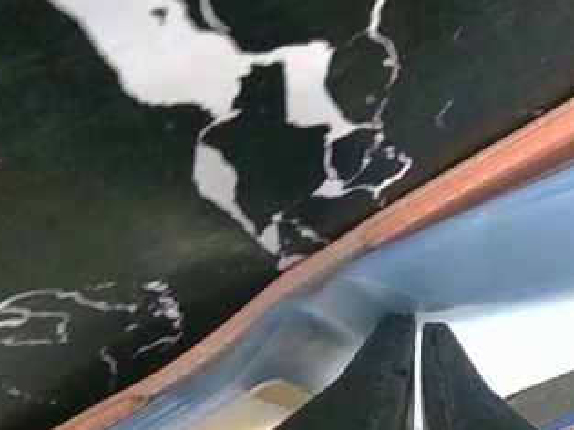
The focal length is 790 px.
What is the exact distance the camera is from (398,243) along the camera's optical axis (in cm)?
12.0

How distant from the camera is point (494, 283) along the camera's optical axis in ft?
0.445

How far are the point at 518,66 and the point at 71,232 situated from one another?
0.058m

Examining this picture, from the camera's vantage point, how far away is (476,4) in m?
0.087

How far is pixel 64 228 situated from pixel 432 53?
0.047 meters

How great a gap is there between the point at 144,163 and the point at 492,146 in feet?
0.165

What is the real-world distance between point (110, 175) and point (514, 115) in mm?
55

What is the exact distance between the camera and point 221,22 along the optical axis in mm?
78

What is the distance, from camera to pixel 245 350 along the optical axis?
12.8 cm

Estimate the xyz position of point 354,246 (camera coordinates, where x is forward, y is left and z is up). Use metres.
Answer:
(0.120, -0.011, -0.005)

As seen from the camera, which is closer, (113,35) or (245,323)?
(113,35)

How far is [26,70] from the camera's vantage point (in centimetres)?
7.5

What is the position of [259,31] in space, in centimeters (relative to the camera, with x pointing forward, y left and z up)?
(8.0, 0.2, 1.8)

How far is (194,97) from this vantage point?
3.33 inches

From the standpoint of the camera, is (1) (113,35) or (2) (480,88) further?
(2) (480,88)

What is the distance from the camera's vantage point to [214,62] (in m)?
0.082

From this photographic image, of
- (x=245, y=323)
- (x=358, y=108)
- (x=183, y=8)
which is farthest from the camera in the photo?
(x=245, y=323)

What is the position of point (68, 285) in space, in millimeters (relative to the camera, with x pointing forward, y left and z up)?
(104, 27, -9)

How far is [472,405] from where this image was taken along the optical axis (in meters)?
0.095

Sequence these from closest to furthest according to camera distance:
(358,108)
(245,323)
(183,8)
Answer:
(183,8)
(358,108)
(245,323)

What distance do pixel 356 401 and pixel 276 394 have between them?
0.147ft

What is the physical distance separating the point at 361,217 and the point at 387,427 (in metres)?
0.035
